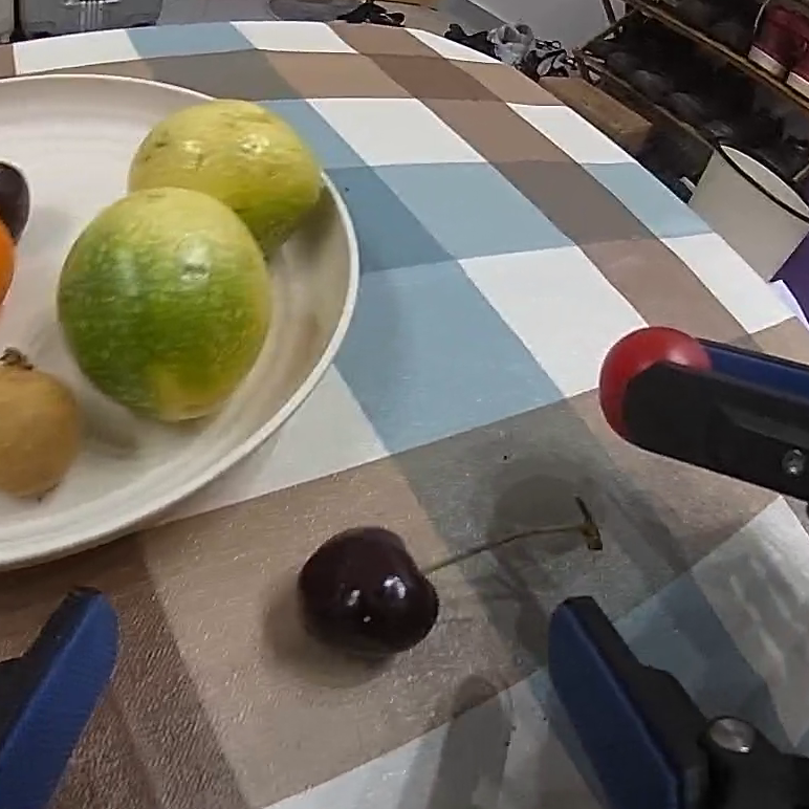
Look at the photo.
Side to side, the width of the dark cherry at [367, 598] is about 24 mm.
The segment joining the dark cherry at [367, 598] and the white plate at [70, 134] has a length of 199 mm.
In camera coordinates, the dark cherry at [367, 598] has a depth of 114 mm.
